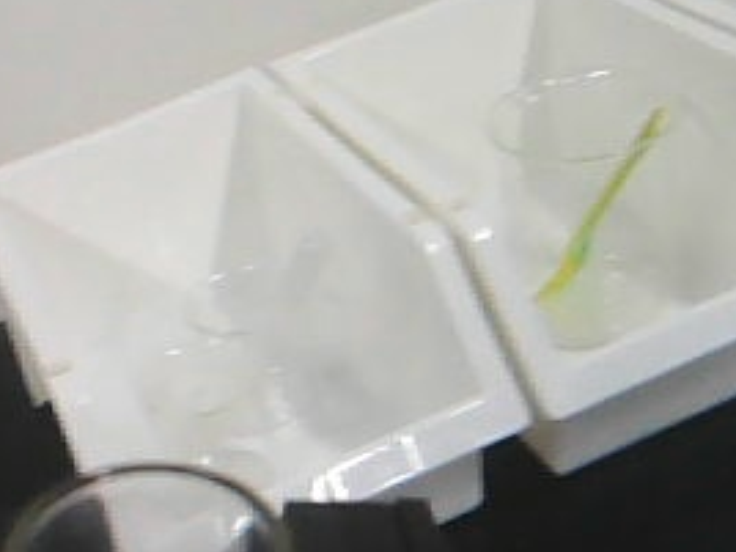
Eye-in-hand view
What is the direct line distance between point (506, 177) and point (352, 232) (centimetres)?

~8.9 centimetres

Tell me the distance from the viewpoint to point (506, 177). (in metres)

That's 0.608 metres.

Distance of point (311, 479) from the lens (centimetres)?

It's roughly 47.8 centimetres from the lens.

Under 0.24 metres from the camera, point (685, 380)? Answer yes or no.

no

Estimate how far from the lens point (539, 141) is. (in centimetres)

Roughly 67.3 centimetres.

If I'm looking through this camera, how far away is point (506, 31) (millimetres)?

Close to 686 millimetres.

